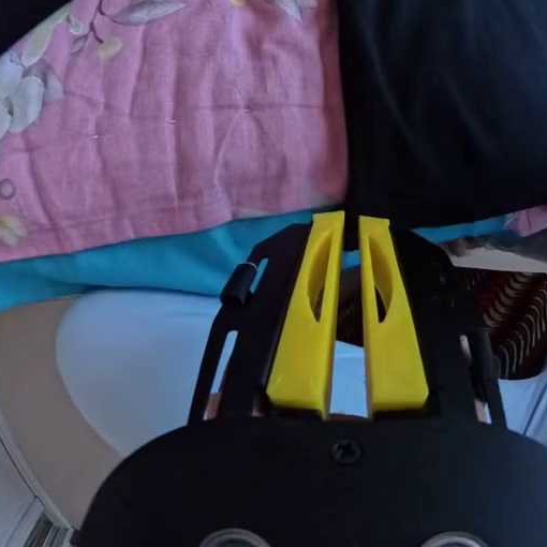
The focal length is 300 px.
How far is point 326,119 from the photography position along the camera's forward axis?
0.26 meters

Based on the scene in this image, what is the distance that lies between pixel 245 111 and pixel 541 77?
1.457 feet

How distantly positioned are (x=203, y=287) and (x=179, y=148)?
0.15 meters

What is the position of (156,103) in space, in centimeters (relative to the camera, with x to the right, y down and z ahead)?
(-11.9, -14.9, 24.8)

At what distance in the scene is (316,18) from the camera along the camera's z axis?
241 mm

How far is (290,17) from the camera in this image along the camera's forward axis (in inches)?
9.41

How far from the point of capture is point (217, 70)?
0.808 feet

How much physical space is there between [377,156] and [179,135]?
19.3 cm

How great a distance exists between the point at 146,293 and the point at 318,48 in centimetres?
31.9

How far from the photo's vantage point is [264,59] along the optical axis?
0.25 meters

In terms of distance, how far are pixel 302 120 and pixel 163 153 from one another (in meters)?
0.14

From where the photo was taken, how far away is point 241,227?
0.31 metres

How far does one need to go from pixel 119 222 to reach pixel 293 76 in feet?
0.72

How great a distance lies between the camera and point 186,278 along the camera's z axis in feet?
1.10

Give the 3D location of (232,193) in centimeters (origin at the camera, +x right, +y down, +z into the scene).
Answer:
(-4.1, -7.3, 28.1)

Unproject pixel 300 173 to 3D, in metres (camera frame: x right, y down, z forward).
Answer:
(0.024, -0.094, 0.276)

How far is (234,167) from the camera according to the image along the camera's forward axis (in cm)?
27.0

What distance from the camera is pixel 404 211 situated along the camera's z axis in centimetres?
29.6
